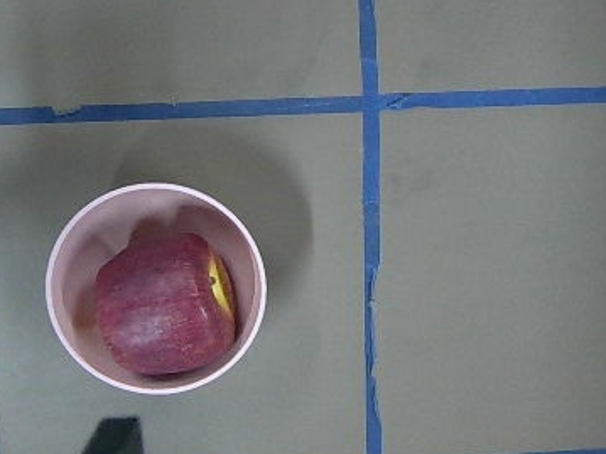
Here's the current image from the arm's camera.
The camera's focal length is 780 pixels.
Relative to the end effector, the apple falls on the left.
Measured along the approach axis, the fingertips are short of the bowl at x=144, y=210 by 12.0 in.
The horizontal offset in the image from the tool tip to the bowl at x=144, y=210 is 4.7 in left.
